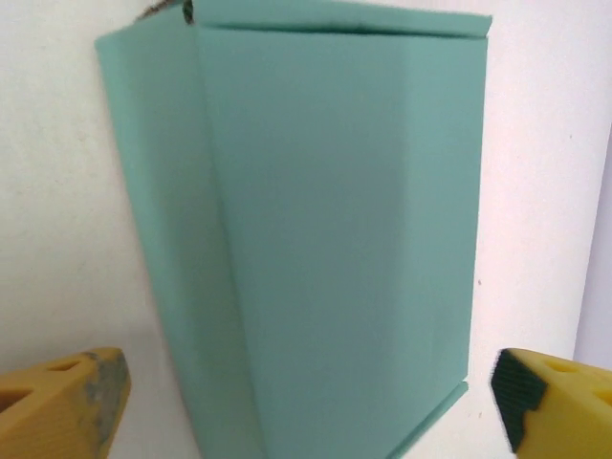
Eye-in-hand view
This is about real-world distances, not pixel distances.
The direct distance between the point at <180, 347> and the point at <571, 226> works out to 38.0 centimetres.
The picture puts the point at <108, 437> at a depth of 8.8 centimetres.
The camera is separated from the point at <180, 347> by 11.0 centimetres.
